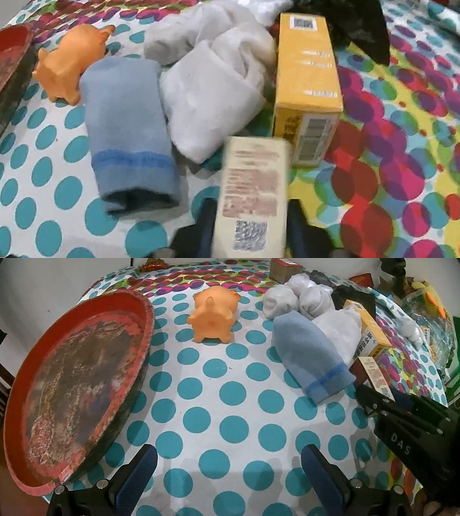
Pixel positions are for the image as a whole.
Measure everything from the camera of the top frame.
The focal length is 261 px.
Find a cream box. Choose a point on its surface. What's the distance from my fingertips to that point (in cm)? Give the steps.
Where the fingertips would meet: pixel (252, 207), depth ~ 12.9 cm
Cream box: pixel (251, 203), depth ~ 10.7 cm
Ahead = object depth - fingertip depth = 10.7 - 12.9 = -2.2 cm
Right of the fingertips ~ -0.1 cm
Down from the fingertips ~ -0.8 cm
Distance = sqrt(ahead**2 + right**2 + down**2) = sqrt((-2.2)**2 + (-0.1)**2 + (-0.8)**2) = 2.3 cm
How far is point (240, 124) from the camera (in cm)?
13.8
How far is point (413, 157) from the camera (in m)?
0.150
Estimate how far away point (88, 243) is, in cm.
12.0
